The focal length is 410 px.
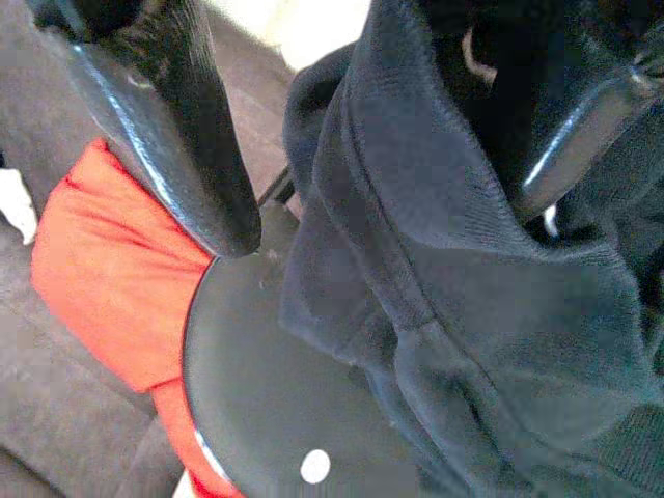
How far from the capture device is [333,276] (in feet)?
0.496

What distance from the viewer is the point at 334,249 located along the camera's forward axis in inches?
5.61

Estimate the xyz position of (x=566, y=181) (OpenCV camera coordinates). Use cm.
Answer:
(4.1, -1.3, 7.2)

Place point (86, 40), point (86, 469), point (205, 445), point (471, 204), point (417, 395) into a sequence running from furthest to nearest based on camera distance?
1. point (86, 469)
2. point (205, 445)
3. point (417, 395)
4. point (471, 204)
5. point (86, 40)

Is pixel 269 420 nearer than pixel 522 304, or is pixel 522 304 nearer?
pixel 522 304

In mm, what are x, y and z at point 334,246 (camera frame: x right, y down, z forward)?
(1, -3, 142)

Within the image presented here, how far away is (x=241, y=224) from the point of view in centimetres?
9.6

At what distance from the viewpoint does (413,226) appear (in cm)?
9.9

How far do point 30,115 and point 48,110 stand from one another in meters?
0.050

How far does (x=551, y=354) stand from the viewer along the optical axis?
12.0cm

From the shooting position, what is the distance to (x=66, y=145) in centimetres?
66.0

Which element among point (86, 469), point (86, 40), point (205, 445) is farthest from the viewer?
point (86, 469)

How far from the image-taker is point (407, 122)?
77 millimetres

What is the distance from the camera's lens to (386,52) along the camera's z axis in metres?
0.071

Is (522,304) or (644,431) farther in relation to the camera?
(644,431)

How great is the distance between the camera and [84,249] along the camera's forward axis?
59.5cm

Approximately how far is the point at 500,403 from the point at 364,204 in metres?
0.088

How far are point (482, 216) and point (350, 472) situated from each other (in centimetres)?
24.8

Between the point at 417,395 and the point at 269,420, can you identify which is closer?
the point at 417,395

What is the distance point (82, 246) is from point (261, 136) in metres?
0.308

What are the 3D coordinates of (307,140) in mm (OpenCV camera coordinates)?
(-9, -39, 140)

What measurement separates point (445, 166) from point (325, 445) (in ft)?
0.809

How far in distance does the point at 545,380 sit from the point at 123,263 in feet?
1.937
